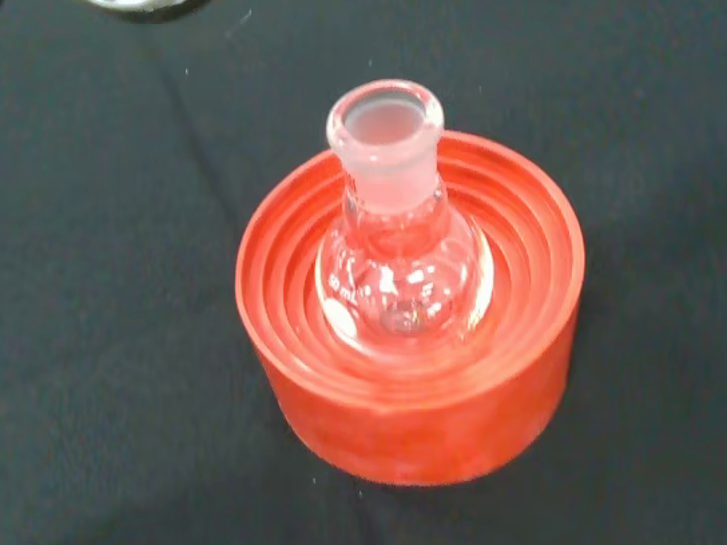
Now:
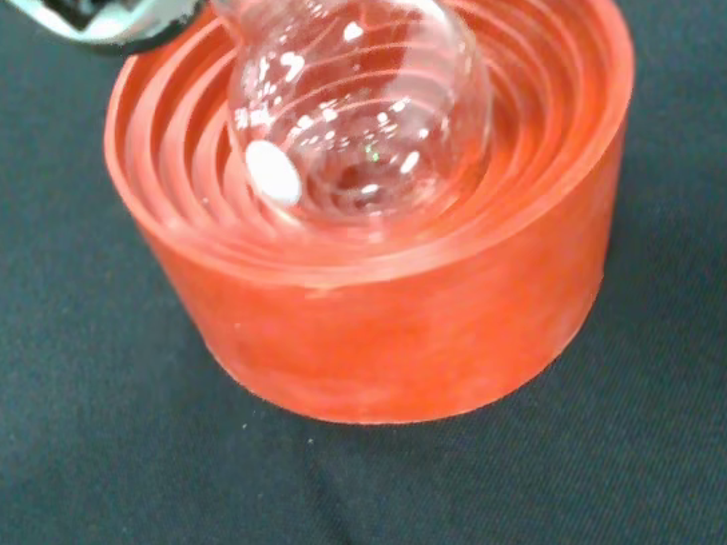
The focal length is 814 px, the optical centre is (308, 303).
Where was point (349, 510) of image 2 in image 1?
out of view
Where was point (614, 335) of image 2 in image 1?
[573, 429]
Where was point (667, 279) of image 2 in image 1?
[613, 389]
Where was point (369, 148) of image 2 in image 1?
[409, 307]
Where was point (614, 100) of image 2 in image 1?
[569, 293]
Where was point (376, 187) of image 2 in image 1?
[413, 331]
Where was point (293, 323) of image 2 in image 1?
[358, 428]
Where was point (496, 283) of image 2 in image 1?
[490, 409]
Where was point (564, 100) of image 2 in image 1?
[540, 279]
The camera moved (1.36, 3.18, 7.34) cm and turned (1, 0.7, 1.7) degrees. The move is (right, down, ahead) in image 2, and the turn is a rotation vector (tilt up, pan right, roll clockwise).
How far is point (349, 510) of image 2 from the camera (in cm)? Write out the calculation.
In image 1: out of view, so can't triangulate
Estimated depth ≈ 15.3 cm
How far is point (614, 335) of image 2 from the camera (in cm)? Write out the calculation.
In image 1: (573, 429)
Lens distortion: small
With the camera's turn undone = (573, 429) rotated by (-1, -0.7, -1.7) degrees = (567, 435)
Shift in y = 435 - 335 = 100 px
Pixels from centre = 435 - 303 = 132 px
Depth = (focal length * move down - pixels from centre * move ahead) / shift = (814 * 3.18 - 132 * 7.34) / 100 = (2588.52 - 968.88) / 100 = 1619.64 / 100 = 16.2 cm
